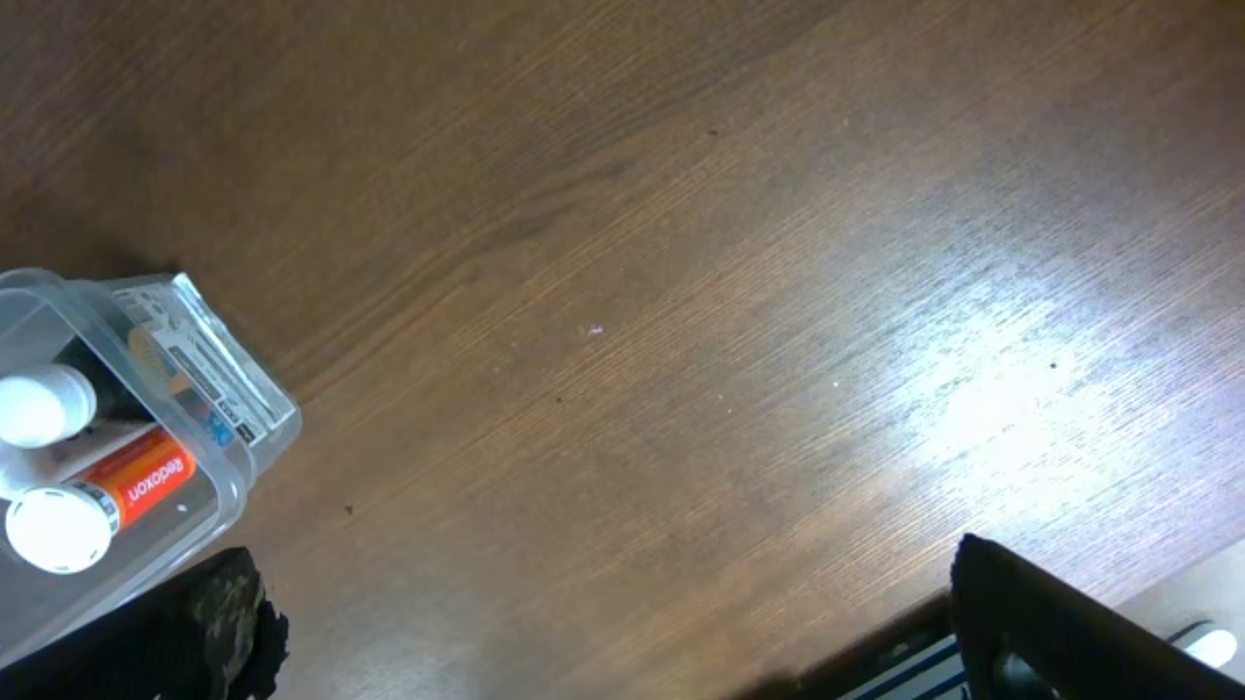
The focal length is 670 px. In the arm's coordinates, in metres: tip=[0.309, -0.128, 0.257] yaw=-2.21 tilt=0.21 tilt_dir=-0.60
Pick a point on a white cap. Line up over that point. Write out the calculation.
White cap: at (40, 404)
Where the gripper would land: (588, 298)
Gap right in the picture ≈ -0.209 m
Gap up in the picture ≈ -0.024 m
Picture right, in the arm's axes = (cos(yaw), sin(yaw)) = (cos(-2.21), sin(-2.21)) = (-0.597, -0.803)
Picture up, in the arm's axes = (-sin(yaw), cos(yaw)) = (0.803, -0.597)
Move = gap right × picture right + gap up × picture up = -0.209 × (-0.597, -0.803) + (-0.024) × (0.803, -0.597) = (0.106, 0.182) m
New position = tip + move = (0.309, -0.128) + (0.106, 0.182) = (0.415, 0.054) m
Length of the move = √(0.106² + 0.182²) = 0.211 m
Already lined up (within 0.02 m)? 0.211 ≥ 0.02, so no
